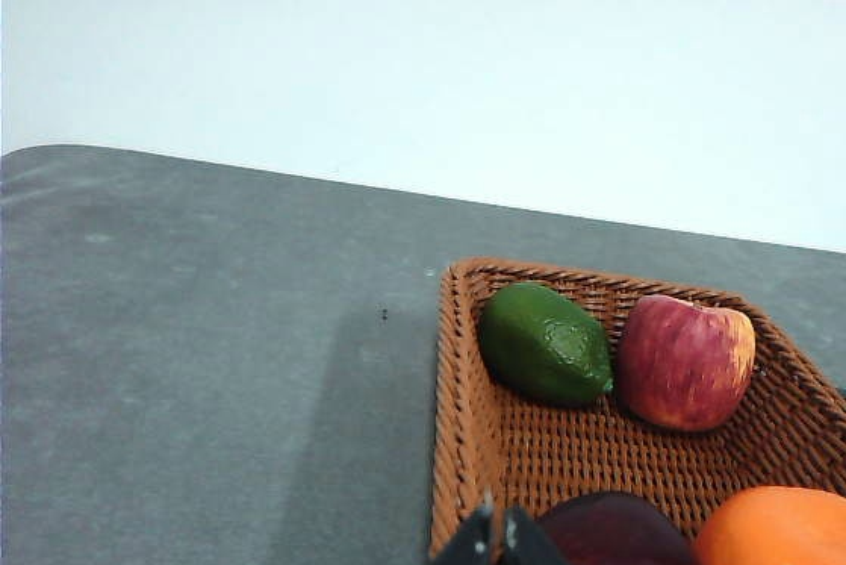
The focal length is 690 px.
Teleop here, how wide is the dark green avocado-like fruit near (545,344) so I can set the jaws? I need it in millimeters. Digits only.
59

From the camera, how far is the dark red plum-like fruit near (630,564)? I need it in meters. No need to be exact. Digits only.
0.21

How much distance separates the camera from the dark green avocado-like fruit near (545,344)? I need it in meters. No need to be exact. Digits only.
0.36

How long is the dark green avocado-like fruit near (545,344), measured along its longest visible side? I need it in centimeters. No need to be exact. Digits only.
8

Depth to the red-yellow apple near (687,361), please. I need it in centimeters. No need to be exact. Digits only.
34

